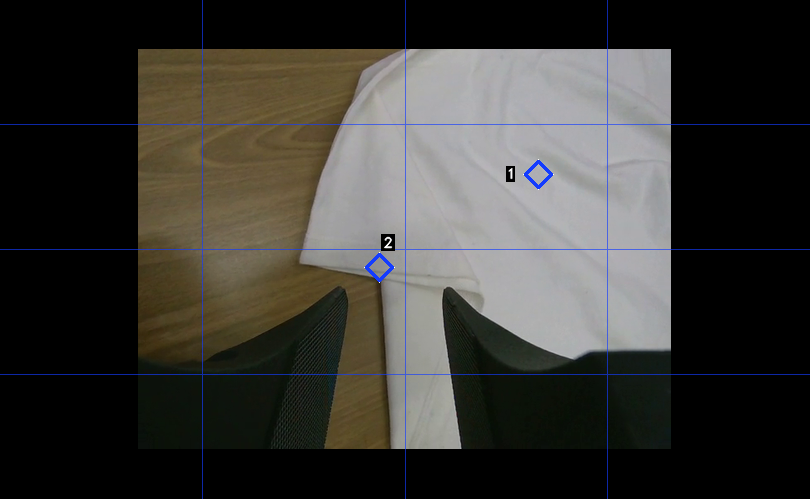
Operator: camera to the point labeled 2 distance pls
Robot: 9.4 inches
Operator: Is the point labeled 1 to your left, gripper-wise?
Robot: Nope
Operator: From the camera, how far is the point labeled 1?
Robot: 11.5 inches
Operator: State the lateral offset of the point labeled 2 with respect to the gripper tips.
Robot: Left by 0.5 inches
